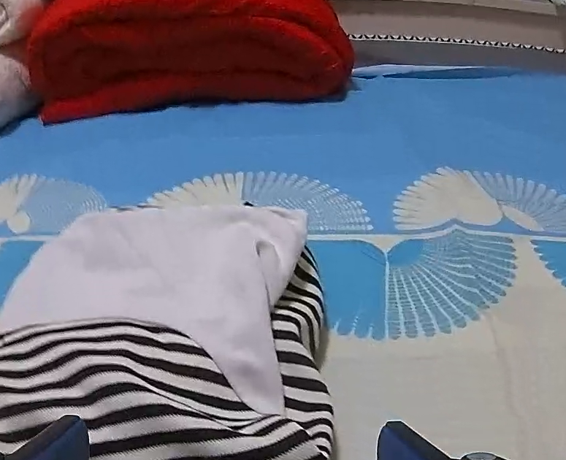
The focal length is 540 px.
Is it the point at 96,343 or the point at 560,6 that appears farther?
the point at 560,6

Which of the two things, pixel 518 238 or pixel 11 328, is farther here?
pixel 518 238

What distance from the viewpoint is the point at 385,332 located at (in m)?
0.43

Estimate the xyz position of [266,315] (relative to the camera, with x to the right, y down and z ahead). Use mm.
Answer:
(-10, 55, 350)

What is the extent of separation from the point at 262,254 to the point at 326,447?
0.514 ft

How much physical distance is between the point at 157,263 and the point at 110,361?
0.11 meters

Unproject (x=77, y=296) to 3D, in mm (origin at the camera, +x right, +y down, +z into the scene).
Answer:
(-146, 46, 368)

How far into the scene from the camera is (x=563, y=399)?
353 millimetres

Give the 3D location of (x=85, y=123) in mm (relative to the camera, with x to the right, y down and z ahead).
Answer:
(-343, -197, 916)

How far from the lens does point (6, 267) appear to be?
1.771ft

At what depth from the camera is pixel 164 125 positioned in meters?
0.87

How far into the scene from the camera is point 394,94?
3.163 feet

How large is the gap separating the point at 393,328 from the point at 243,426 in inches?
7.40

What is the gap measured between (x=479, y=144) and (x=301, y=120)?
27.8 centimetres

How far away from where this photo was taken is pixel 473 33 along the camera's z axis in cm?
131.8

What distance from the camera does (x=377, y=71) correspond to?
106.4 cm

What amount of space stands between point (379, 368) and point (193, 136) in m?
0.54

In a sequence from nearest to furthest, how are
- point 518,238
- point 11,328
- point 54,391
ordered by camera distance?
point 54,391
point 11,328
point 518,238

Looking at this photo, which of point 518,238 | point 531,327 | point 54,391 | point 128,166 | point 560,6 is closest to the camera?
point 54,391

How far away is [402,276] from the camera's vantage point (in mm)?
496

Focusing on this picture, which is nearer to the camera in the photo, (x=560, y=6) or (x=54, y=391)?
(x=54, y=391)

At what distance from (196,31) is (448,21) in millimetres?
766

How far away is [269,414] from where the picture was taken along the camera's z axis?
0.31 meters
